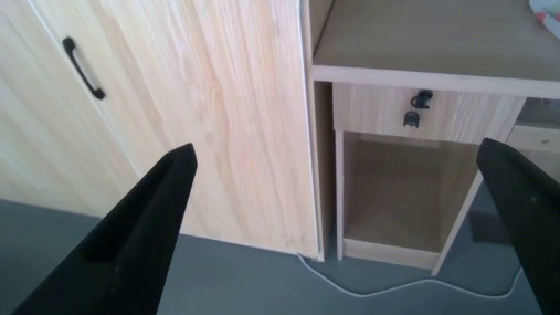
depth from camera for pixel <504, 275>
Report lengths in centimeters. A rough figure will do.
Close to 93 centimeters.

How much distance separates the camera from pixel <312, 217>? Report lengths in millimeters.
811 millimeters or so.

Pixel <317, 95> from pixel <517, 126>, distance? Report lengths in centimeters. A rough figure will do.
Just about 31 centimeters.

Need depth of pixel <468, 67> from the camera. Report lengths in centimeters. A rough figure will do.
49 centimeters or so.

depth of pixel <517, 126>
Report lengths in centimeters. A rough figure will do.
Maybe 53 centimeters.

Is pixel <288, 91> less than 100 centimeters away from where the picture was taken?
Yep.

